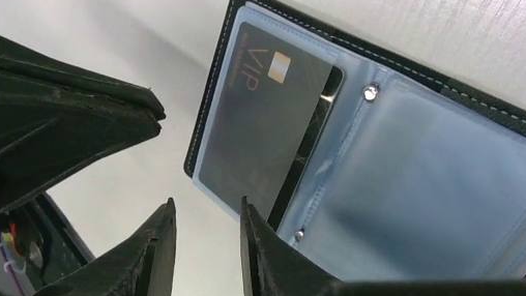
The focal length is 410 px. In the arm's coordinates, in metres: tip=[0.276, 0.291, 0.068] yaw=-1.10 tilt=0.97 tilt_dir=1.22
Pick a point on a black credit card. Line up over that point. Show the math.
Black credit card: pixel (280, 89)
Going straight down, the gripper lands at: (281, 187)
Gap right in the image ≈ -0.001 m
Gap up in the image ≈ 0.043 m
Image right, in the arm's axes = (cos(yaw), sin(yaw)) = (cos(-1.10), sin(-1.10)) = (0.454, -0.891)
Image up, in the arm's axes = (-sin(yaw), cos(yaw)) = (0.891, 0.454)
Move = gap right × image right + gap up × image up = -0.001 × (0.454, -0.891) + 0.043 × (0.891, 0.454) = (0.038, 0.020) m
Goal = tip + move = (0.276, 0.291) + (0.038, 0.020) = (0.314, 0.311) m
Length of the move = √(0.038² + 0.020²) = 0.043 m
Lined up to begin with (within 0.02 m)? 0.043 ≥ 0.02, so no
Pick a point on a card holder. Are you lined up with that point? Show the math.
Card holder: pixel (415, 177)
Going straight down, the gripper lands at: (281, 187)
Gap right in the image ≈ 0.055 m
Gap up in the image ≈ 0.013 m
Image right, in the arm's axes = (cos(yaw), sin(yaw)) = (cos(-1.10), sin(-1.10)) = (0.454, -0.891)
Image up, in the arm's axes = (-sin(yaw), cos(yaw)) = (0.891, 0.454)
Move = gap right × image right + gap up × image up = 0.055 × (0.454, -0.891) + 0.013 × (0.891, 0.454) = (0.037, -0.043) m
Goal = tip + move = (0.276, 0.291) + (0.037, -0.043) = (0.313, 0.248) m
Length of the move = √(0.037² + (-0.043)²) = 0.057 m
Lined up (within 0.02 m)? 0.057 ≥ 0.02, so no
